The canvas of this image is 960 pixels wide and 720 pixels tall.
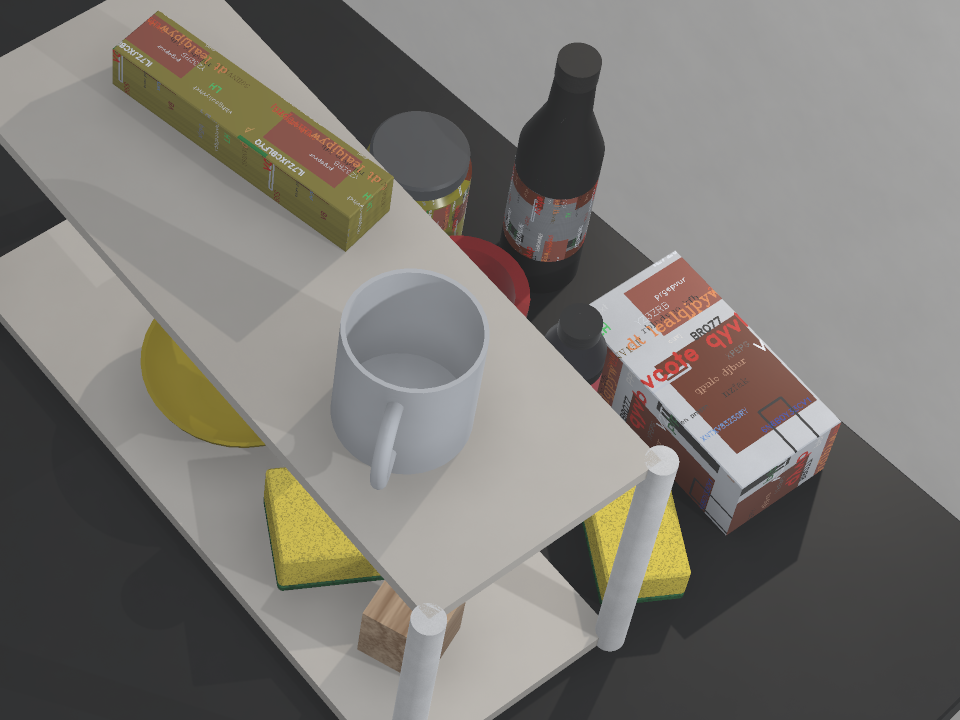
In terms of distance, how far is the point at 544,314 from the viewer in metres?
2.136

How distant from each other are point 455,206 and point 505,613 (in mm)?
301

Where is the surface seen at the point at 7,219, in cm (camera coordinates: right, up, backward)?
(-34.0, 10.1, -213.3)

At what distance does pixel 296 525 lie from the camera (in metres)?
1.961

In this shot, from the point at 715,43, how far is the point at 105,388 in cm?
62.9

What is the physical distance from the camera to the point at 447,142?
2.091 metres

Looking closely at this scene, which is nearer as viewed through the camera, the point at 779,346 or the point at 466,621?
the point at 466,621

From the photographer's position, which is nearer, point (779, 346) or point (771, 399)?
point (771, 399)

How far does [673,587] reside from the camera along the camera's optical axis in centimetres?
200.3

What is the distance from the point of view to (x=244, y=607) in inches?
77.94

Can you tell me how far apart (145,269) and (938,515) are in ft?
1.975

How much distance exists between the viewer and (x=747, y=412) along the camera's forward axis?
203.1 centimetres

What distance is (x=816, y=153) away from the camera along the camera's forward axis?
7.813 feet

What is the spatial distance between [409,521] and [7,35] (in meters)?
0.651

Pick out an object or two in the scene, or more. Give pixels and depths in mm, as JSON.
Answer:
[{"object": "bottle", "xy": [556, 175], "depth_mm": 2029}, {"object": "mug", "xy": [411, 352], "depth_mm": 1823}]

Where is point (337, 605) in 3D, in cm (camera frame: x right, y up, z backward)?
(-9.5, -16.4, -197.7)

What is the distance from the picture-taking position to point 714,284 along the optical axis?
2.603 meters
